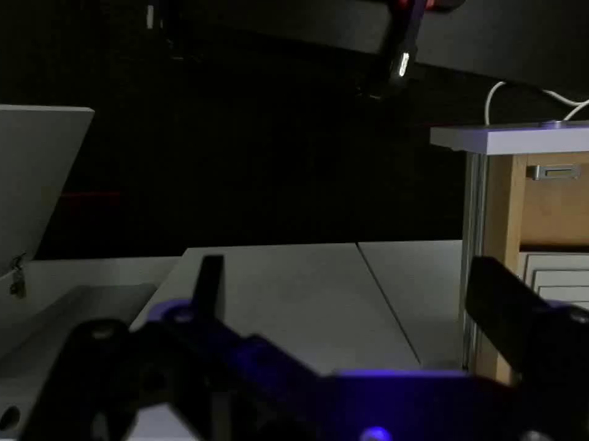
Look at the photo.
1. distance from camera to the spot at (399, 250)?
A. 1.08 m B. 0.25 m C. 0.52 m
A
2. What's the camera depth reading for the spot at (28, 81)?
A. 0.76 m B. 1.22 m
B
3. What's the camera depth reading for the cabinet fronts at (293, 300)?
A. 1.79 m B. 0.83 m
B
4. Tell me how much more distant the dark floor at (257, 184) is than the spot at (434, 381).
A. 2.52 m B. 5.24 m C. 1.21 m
C
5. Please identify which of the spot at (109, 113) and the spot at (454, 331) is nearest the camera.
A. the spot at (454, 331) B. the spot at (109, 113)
A
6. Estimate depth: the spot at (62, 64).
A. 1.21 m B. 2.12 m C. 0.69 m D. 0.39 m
A
